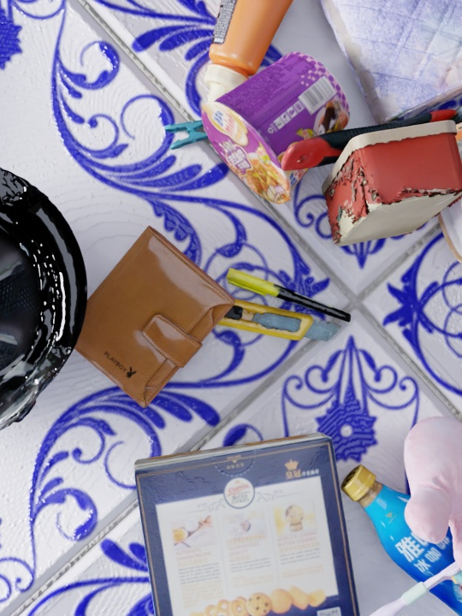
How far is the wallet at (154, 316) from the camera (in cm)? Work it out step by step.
Edge pixels: (194, 263), (101, 372)
Real size ≈ 13.0 cm
Size in the image = sqrt((194 - 101)^2 + (372 - 263)^2) = 143 px
Focal length ≈ 790 px
Depth = focal length * real size / size in the image = 790 * 13.0 / 143 = 71.8 cm
